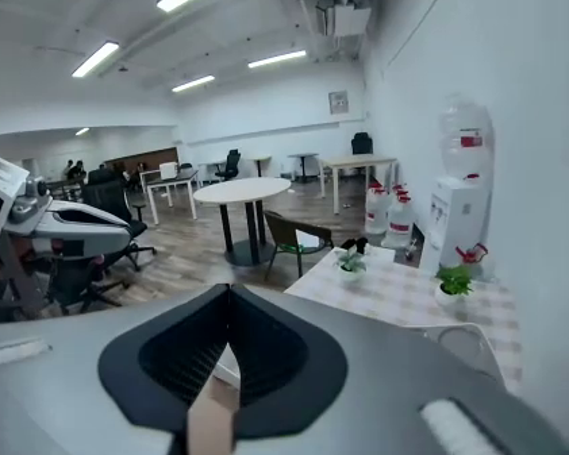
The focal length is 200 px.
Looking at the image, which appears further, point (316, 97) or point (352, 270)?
point (316, 97)

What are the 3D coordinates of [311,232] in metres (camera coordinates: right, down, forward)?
(0.184, 0.038, 1.429)

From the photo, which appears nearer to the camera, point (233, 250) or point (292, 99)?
point (233, 250)

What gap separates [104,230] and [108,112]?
5.589 metres

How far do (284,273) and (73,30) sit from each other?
182.72 inches

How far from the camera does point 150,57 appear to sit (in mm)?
2697

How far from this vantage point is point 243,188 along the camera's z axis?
1984mm

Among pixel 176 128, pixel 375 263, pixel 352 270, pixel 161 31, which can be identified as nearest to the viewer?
pixel 352 270

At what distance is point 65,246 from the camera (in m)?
0.139

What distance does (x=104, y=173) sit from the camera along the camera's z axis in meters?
1.791

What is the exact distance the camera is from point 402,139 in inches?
101.54

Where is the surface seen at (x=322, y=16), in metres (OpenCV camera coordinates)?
(0.730, -2.850, 2.006)

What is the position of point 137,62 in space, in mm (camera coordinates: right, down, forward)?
(-3010, -3481, 2710)

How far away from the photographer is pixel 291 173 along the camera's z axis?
5474 millimetres

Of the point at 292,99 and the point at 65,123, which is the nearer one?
the point at 65,123

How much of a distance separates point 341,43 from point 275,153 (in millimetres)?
3125

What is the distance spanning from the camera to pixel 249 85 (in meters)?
4.618

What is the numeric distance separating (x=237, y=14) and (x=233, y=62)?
1728mm

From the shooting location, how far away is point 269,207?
11.979ft

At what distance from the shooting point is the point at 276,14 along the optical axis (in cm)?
235.1

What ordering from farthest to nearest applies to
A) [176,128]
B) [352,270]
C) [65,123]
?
[176,128] → [65,123] → [352,270]

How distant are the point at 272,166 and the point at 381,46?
385.2cm

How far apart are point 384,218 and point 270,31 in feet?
12.640
